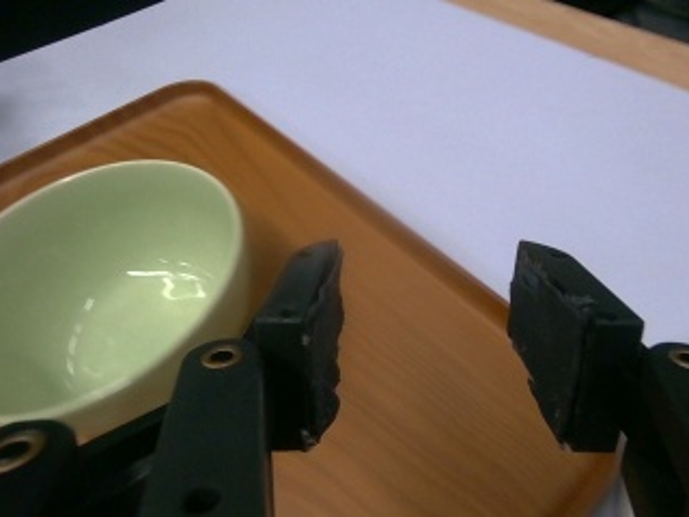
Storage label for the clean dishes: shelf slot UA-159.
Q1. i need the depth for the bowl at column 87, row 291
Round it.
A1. Estimated at 25 cm.

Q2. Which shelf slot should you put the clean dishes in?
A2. The clean dishes should go in shelf slot UA-159.

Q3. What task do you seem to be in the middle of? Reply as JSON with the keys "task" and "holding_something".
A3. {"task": "reaching with an open gripper near dishware", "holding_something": false}

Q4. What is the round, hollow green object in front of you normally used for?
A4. It is normally used for holding or serving food.

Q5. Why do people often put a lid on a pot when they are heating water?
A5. A lid keeps heat in, so the water comes to a boil faster.

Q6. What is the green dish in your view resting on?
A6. A brown wooden tray

